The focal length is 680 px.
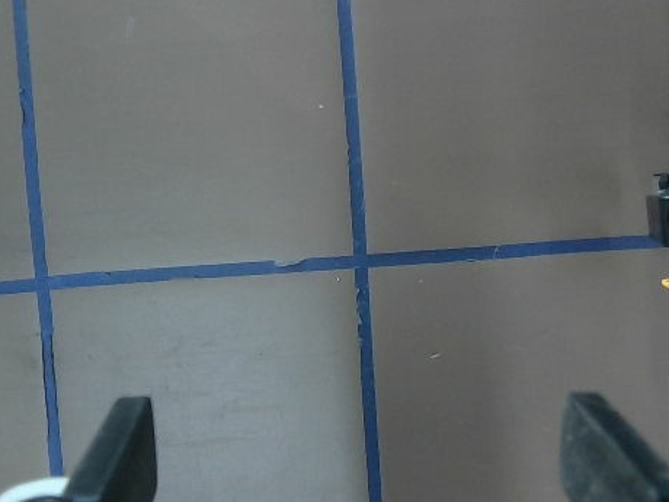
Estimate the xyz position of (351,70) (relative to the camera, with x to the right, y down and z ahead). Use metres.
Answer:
(0.012, -0.131, 0.492)

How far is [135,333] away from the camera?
0.501m

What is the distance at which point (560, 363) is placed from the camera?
50.5 cm

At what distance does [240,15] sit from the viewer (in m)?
0.489

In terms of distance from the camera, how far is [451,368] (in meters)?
0.504

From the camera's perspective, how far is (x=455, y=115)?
495 millimetres

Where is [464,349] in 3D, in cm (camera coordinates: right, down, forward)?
(9.5, 7.3, 50.4)

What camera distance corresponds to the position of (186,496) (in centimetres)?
50.8

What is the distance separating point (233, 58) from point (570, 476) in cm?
41.3

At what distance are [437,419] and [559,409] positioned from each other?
0.294 feet

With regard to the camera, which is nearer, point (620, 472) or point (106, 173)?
point (620, 472)

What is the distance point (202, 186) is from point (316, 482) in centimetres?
23.5

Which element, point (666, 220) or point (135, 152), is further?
point (135, 152)

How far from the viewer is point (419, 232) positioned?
0.499 meters

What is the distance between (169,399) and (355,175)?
0.216 m

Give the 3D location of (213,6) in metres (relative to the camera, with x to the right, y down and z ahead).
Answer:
(-0.088, -0.177, 0.489)

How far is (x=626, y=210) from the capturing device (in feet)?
1.638

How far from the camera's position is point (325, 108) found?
493 mm

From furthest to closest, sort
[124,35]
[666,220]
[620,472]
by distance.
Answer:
[124,35] → [666,220] → [620,472]

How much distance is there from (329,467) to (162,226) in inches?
8.58

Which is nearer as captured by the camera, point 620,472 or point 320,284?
point 620,472

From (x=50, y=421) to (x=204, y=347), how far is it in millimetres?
130

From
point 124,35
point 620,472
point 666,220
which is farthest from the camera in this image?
point 124,35
